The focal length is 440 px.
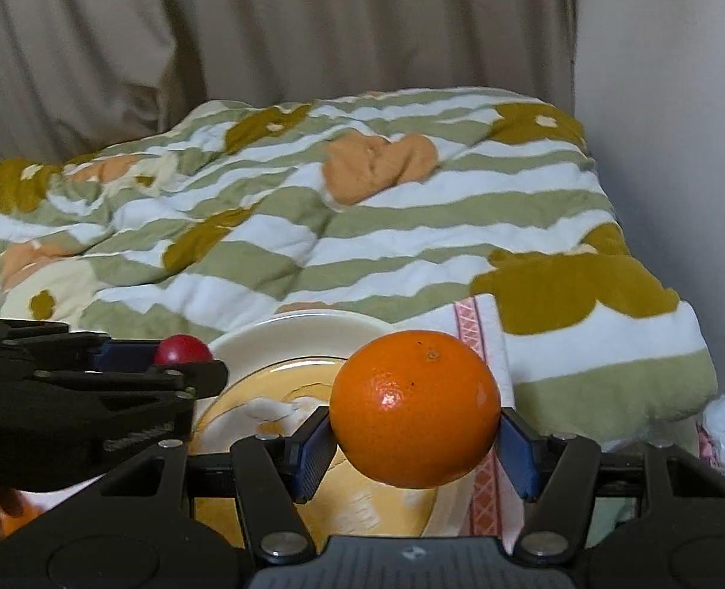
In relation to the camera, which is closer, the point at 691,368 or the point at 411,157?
the point at 691,368

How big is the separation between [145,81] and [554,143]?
3.635 ft

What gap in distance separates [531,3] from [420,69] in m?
0.390

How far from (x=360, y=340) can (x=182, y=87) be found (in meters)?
1.291

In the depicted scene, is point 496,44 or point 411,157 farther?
point 496,44

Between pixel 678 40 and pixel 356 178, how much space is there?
0.633 m

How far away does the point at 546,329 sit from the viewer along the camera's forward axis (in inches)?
15.87

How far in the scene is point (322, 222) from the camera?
0.740 metres

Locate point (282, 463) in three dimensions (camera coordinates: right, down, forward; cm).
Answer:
(-2.0, 4.0, 10.1)

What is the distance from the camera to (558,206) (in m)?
0.643

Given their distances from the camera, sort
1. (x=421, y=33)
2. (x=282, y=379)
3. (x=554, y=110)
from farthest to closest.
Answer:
(x=421, y=33) → (x=554, y=110) → (x=282, y=379)

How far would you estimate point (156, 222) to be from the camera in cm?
82.7

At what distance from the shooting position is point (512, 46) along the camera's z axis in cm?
111.6

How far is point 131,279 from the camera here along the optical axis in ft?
2.416

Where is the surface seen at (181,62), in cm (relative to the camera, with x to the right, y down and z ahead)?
(-57.0, -70.6, 115.1)

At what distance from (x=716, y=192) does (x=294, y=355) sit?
26.29 inches

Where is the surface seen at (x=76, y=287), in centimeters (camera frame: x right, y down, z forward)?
(-56.2, -2.0, 74.0)

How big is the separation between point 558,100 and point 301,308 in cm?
98.9

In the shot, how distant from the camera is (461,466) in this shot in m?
0.117

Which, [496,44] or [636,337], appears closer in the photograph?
[636,337]

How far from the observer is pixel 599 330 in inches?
14.80

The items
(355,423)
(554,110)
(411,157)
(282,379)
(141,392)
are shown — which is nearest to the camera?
(355,423)

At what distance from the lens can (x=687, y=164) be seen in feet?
1.934
